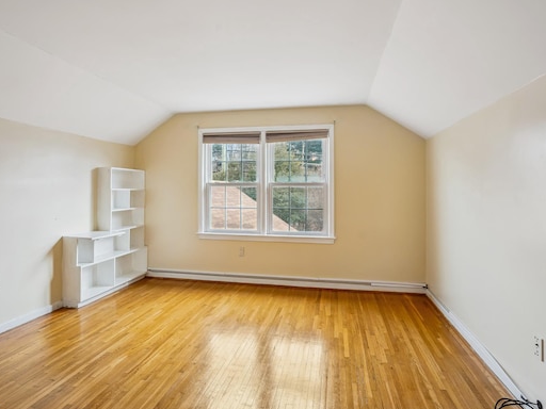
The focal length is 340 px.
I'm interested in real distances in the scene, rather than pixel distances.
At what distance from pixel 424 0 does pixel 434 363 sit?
2.40 metres

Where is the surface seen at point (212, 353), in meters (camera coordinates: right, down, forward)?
(-0.47, 1.16, 2.67)

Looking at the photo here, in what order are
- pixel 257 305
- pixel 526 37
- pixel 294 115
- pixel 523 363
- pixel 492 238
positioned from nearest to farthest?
pixel 526 37
pixel 523 363
pixel 492 238
pixel 257 305
pixel 294 115

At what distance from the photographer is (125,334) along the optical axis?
2.99 meters

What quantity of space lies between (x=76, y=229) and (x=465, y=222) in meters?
4.07

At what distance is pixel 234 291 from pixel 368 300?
1.64m

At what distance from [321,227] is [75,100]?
317 cm

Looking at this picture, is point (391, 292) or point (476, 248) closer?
point (476, 248)

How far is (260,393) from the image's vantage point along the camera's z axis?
2.14 m

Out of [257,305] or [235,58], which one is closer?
[235,58]

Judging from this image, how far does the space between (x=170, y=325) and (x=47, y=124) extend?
238 centimetres

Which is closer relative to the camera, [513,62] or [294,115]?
[513,62]

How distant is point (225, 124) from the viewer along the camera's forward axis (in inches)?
184

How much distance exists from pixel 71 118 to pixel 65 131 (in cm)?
24

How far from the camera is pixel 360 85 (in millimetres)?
3547

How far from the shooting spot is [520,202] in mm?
2082

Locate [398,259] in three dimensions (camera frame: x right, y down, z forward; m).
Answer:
(1.56, 0.68, 4.28)

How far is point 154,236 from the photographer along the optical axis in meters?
4.89

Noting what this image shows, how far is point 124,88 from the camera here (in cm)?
351

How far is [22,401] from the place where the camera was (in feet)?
6.64

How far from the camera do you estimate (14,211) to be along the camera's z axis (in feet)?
10.2

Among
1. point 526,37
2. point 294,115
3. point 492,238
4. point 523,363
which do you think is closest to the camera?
point 526,37

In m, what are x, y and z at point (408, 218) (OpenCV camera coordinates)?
(1.68, 0.18, 4.24)
